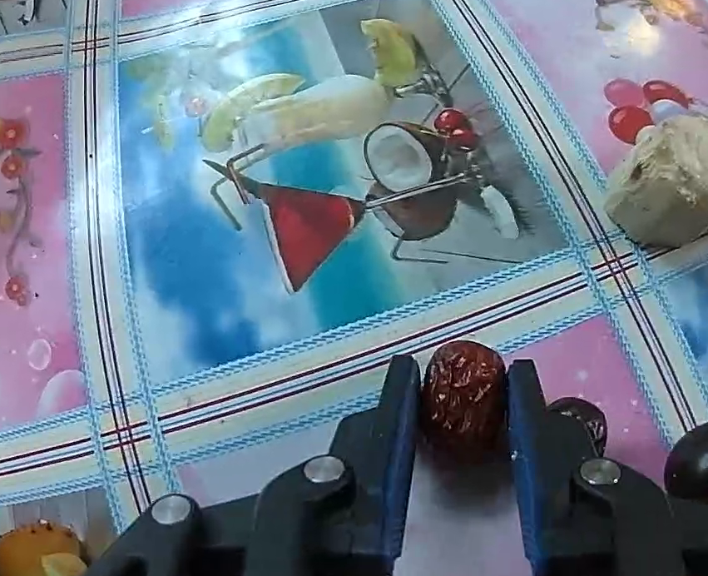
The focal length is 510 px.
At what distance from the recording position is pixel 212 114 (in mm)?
163

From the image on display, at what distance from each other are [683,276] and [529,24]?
0.383ft

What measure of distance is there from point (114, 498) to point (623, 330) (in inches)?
6.03

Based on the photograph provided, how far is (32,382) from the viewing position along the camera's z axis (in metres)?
0.134

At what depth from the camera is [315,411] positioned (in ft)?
0.428

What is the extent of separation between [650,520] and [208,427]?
106 millimetres

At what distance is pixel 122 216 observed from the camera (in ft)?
0.495

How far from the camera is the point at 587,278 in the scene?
0.140m

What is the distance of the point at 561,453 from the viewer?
0.083m

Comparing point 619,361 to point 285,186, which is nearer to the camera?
point 619,361

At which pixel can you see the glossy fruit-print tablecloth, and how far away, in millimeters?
(269, 195), 152 millimeters

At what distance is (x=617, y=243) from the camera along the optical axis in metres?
0.143

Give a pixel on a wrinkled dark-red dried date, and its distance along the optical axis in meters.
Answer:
[462,411], 0.115 meters

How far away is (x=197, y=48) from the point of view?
0.570 feet

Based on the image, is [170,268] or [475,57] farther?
[475,57]

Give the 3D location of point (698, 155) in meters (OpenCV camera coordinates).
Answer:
(0.100, -0.038, 0.122)

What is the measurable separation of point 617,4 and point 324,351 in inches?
7.78

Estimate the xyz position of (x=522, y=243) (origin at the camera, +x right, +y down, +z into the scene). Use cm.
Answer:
(4.9, -1.3, 14.4)

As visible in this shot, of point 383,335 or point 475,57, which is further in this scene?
point 475,57
